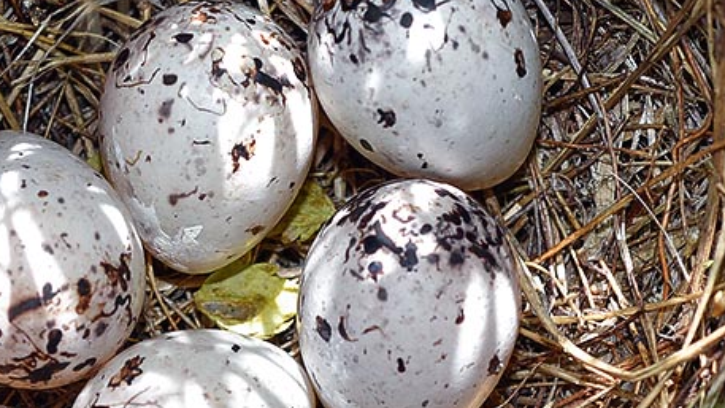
Going straight from the white egg with dark spots at (408,313) to the glossy eggshell at (207,130) covers 1.9 centimetres.
The distance separating the point at (603,62) and the point at (197,156) is roughly 3.1 centimetres.
The camera is separated from the glossy eggshell at (207,130) by 12.3 centimetres.
The distance from the camera to the white egg with dark spots at (408,313) is 11.9 centimetres.
From the viewpoint of this photo, the point at (351,300) is 12.1 centimetres away.
The actual distance between the point at (210,388) and the point at (351,300) is close to 1.1 centimetres.
